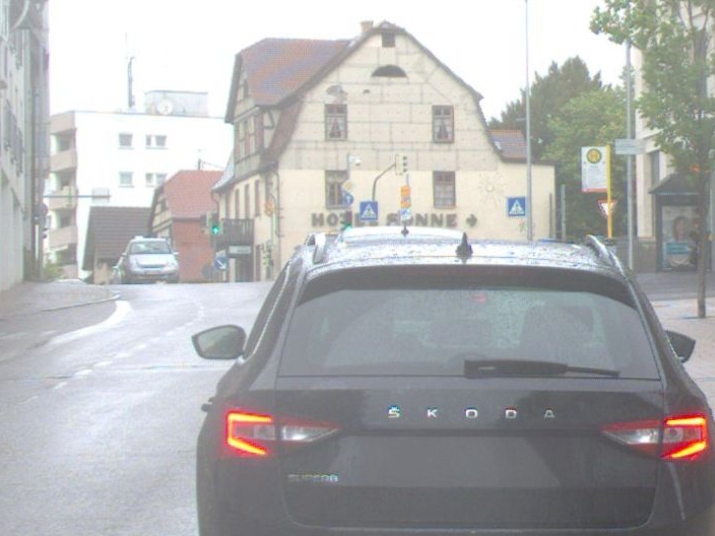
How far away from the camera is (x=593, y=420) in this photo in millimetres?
10611

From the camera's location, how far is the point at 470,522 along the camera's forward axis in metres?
10.6

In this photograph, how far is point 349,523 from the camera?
10.6 metres

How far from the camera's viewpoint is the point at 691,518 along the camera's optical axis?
35.0 ft

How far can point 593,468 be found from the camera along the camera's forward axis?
34.9ft

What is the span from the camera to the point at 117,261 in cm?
1081

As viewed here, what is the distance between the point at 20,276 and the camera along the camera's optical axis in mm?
77855

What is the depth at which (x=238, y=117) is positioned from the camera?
35.1ft

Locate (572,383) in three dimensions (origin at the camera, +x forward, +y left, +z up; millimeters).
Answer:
(10679, -660, -353)

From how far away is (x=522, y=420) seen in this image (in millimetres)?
10671
